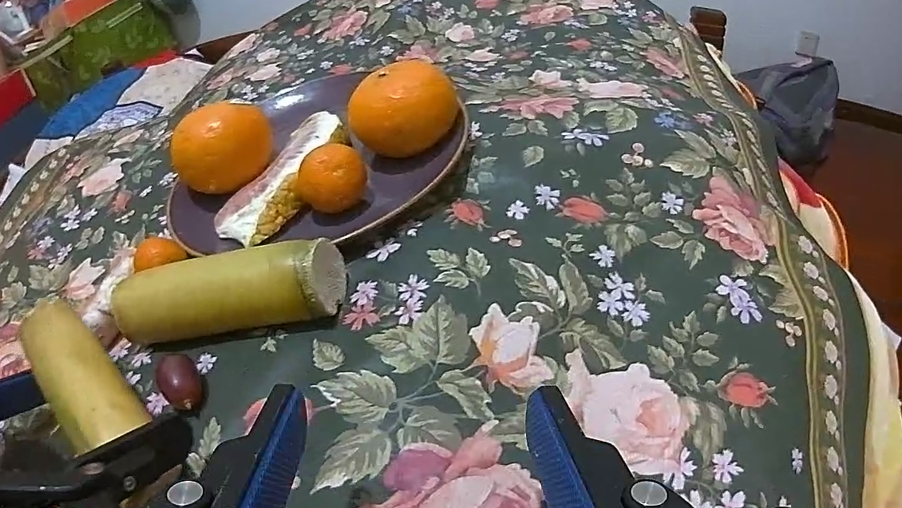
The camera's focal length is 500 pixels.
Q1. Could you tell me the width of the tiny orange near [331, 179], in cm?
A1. That'd be about 3.6 cm.

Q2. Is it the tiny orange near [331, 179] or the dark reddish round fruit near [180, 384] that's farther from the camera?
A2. The tiny orange, by depth.

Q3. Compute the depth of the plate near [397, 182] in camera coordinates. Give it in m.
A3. 0.271 m, roughly.

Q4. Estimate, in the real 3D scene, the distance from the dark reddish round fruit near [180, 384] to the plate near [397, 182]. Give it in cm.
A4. They're about 15.7 cm apart.

